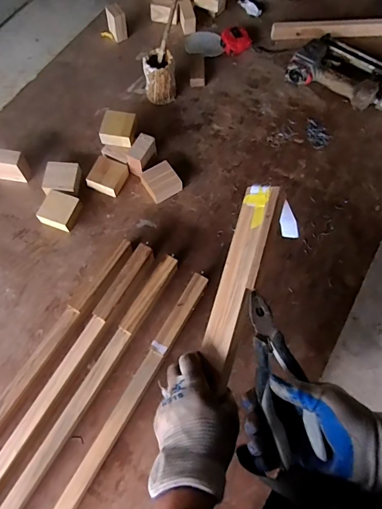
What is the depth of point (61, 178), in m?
0.709
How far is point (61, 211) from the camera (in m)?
0.692
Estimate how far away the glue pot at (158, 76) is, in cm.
78.2
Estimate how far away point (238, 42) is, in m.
0.840
